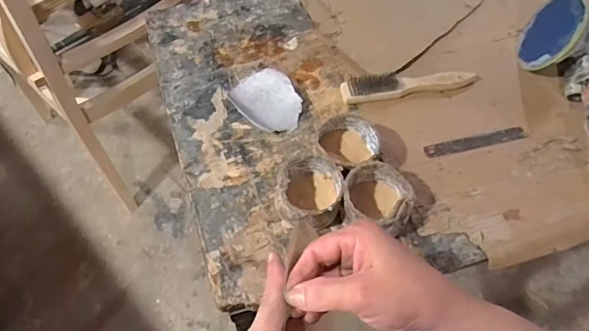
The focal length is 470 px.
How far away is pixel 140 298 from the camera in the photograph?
1.33m

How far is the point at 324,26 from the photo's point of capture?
2.572ft

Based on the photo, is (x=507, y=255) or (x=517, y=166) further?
(x=517, y=166)

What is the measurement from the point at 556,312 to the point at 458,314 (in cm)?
129.2

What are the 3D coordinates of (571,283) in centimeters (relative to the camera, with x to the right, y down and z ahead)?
(79.8, 33.7, 142.4)

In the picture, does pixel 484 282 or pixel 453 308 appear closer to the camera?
pixel 453 308

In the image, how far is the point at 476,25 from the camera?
0.78 meters

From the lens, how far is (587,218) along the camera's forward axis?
23.74 inches

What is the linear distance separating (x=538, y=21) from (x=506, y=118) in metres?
0.17

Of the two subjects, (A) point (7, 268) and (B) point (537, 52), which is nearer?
(B) point (537, 52)

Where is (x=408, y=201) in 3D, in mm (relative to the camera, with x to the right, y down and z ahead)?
(134, 42, 568)

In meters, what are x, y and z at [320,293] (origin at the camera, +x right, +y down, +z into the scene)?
(0.016, 0.084, 0.312)

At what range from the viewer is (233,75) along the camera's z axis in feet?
2.38

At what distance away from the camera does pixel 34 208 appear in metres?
1.49

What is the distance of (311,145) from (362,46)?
211 mm

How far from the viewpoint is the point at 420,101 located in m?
0.69

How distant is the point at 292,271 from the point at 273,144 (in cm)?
34.1

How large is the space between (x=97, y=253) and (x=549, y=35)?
1.27 m

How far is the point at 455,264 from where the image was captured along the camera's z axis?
573 millimetres

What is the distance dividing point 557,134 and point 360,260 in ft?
1.61

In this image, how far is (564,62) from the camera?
0.71 m

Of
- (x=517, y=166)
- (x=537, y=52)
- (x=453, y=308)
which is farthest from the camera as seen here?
(x=537, y=52)

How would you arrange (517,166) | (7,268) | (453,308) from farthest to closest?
(7,268), (517,166), (453,308)
